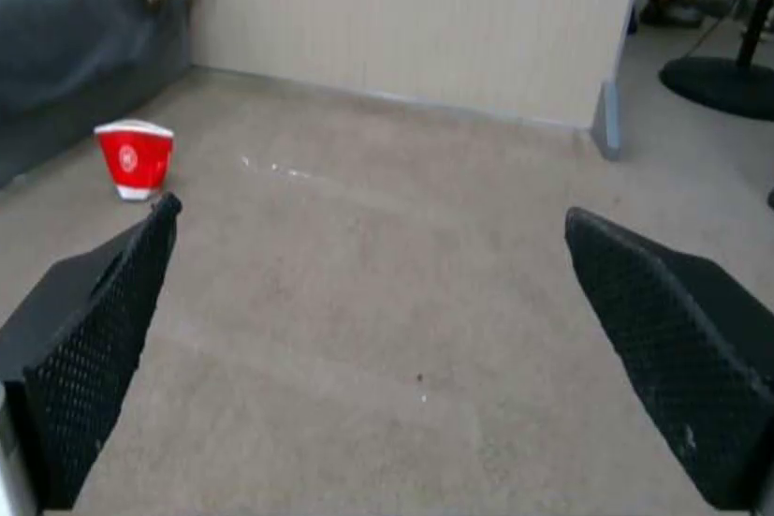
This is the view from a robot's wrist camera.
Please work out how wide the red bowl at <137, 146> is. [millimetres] 130 millimetres
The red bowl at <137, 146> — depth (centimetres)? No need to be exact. 86 centimetres
